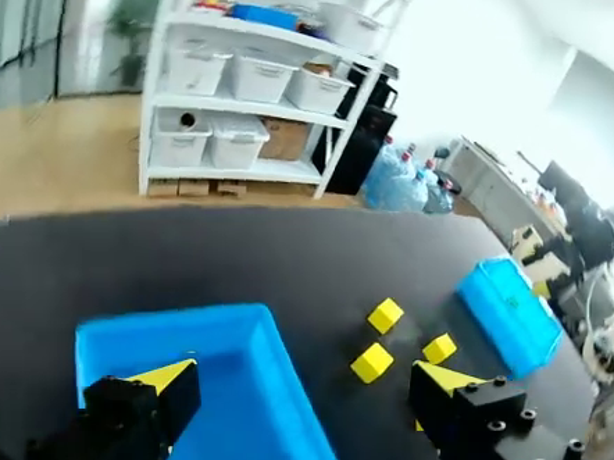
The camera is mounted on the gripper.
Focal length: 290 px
> Judging from the image, how far is the spot at (292, 170) from the spot at (374, 261)? [mm] No need to be exact. Spell it out.
one thousand four hundred eight millimetres
> Judging from the image, how far is the spot at (295, 96) from the spot at (386, 198)? [mm] No need to be exact. Spell it out.
nine hundred three millimetres
> Judging from the image, how far is the spot at (317, 42) from the spot at (491, 367)? [mm] No need to be exact. Spell it out.
one thousand four hundred seventeen millimetres
> Tell me whether the spot at (374, 261) is closer to the camera than the spot at (295, 96). Write 1 for yes and 0 for no.
1
> How far does the spot at (292, 170) lie from the point of view of this shot? [mm] No need to be exact. Spell it out.
one thousand seven hundred ninety-five millimetres
